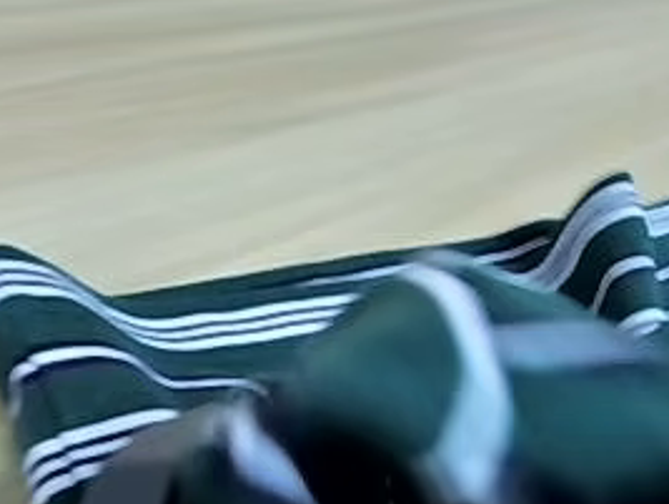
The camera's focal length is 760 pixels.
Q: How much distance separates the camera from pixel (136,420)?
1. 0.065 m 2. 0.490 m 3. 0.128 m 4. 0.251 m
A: 3
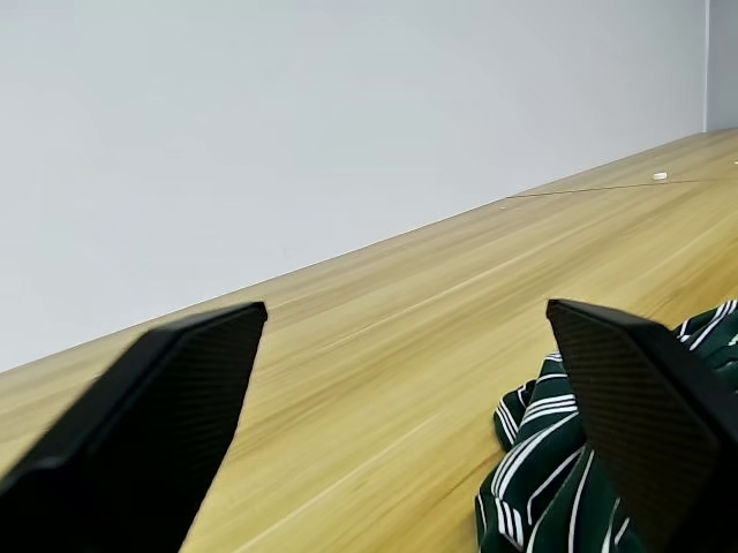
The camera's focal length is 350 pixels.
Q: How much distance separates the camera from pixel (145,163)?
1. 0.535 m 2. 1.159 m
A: 1
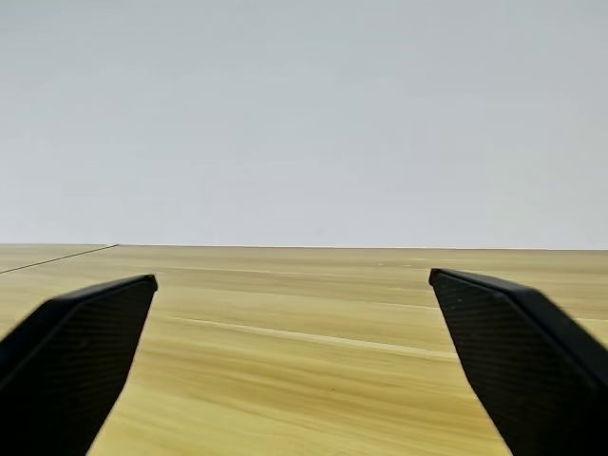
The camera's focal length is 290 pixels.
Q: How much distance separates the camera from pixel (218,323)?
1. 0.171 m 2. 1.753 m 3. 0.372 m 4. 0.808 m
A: 3
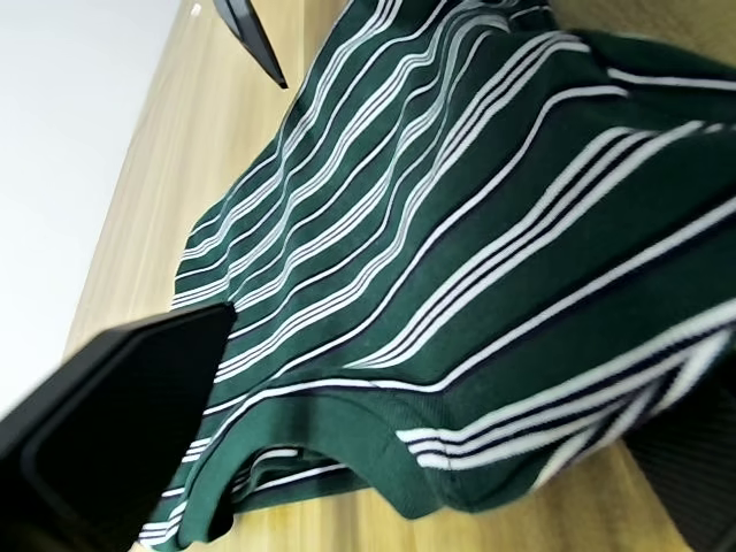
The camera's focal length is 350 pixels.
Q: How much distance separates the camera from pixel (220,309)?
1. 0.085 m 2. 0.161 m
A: 1
